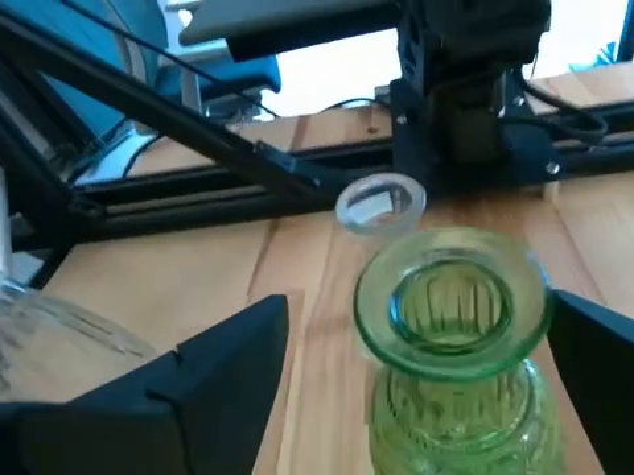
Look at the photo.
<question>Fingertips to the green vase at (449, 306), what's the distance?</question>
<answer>0.4 inches</answer>
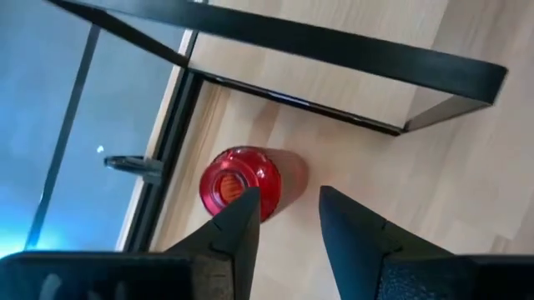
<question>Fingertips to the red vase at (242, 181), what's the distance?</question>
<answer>2.0 inches</answer>
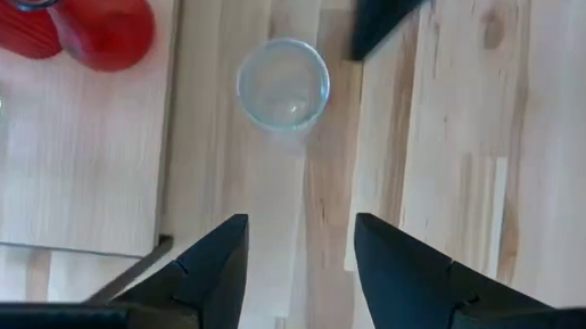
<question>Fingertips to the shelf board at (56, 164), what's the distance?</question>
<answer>10.1 inches</answer>
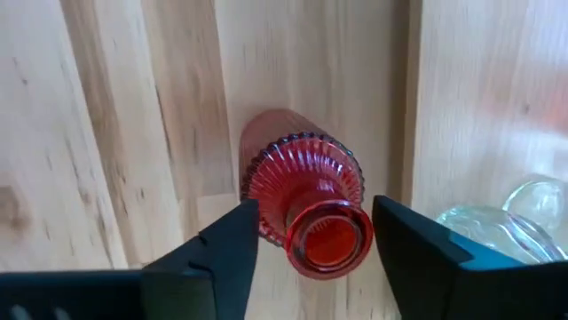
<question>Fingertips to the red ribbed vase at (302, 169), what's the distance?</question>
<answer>0.7 inches</answer>
